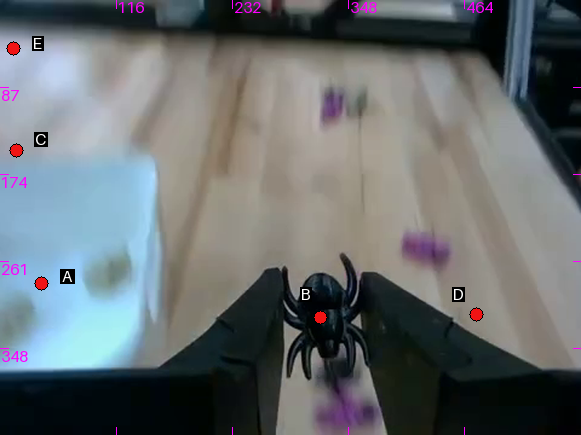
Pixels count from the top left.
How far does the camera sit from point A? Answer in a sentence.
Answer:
I'd say 25.5 cm.
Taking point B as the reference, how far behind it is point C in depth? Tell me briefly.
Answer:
About 24.9 cm.
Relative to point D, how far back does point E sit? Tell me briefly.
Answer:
Around 22.7 cm deeper.
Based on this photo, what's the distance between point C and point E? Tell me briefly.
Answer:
~22.1 cm
